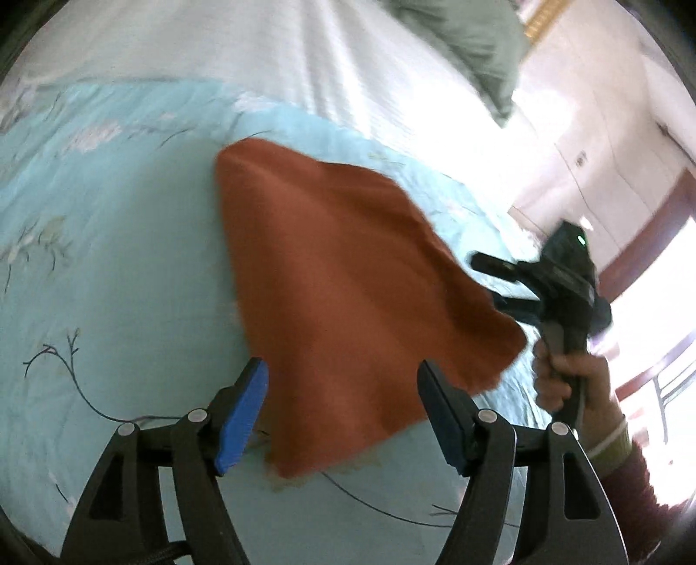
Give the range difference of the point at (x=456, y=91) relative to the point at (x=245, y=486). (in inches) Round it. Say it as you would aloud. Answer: Twelve inches.
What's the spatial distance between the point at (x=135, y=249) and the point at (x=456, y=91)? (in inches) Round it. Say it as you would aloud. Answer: Twenty-four inches.
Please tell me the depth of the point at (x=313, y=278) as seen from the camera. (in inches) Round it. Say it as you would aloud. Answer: Seven inches.
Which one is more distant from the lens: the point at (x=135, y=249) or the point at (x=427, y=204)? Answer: The point at (x=427, y=204).
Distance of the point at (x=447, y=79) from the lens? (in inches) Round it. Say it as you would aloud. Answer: Fifteen inches.
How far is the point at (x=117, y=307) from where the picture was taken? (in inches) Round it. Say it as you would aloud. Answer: Five inches.
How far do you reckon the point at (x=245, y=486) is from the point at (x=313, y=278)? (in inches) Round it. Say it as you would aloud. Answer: Six inches.
